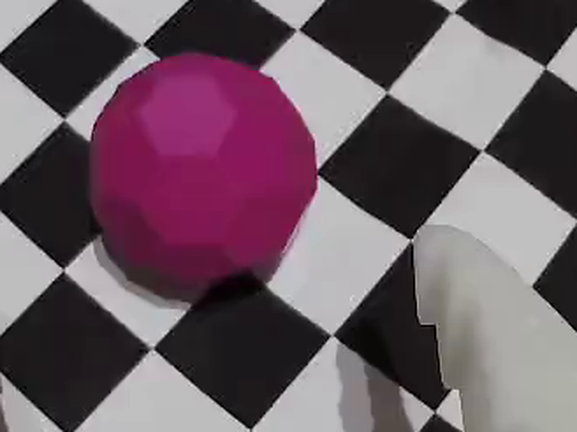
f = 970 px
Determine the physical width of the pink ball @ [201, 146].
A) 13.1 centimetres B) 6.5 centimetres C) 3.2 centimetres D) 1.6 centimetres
C
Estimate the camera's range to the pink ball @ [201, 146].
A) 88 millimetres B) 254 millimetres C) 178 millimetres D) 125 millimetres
D
